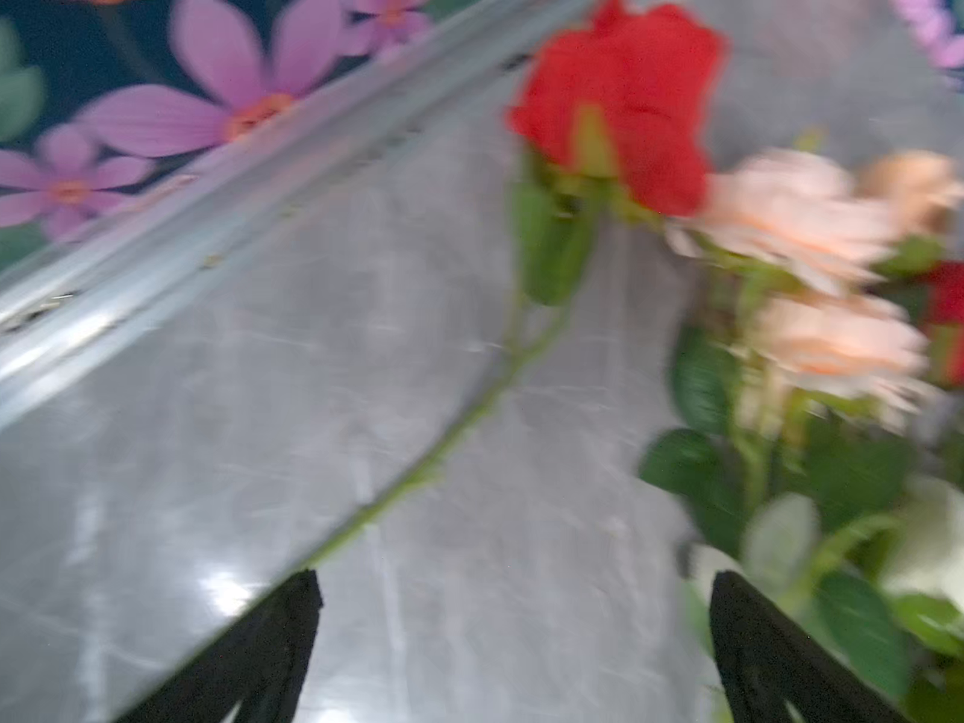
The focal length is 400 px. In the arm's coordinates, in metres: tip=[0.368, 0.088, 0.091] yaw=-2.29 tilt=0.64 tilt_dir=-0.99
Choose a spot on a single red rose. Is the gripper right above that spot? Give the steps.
Single red rose: at (620, 100)
Where the gripper would land: (475, 521)
Offset right in the picture ≈ 0.044 m
Offset up in the picture ≈ 0.149 m
Picture right, in the arm's axes = (cos(yaw), sin(yaw)) = (cos(-2.29), sin(-2.29)) = (-0.659, -0.752)
Picture up, in the arm's axes = (-sin(yaw), cos(yaw)) = (0.752, -0.659)
Move = offset right × picture right + offset up × picture up = 0.044 × (-0.659, -0.752) + 0.149 × (0.752, -0.659) = (0.083, -0.131) m
Goal = tip + move = (0.368, 0.088) + (0.083, -0.131) = (0.451, -0.043) m
Length of the move = √(0.083² + (-0.131)²) = 0.155 m
Lined up (within 0.02 m)? 0.155 ≥ 0.02, so no
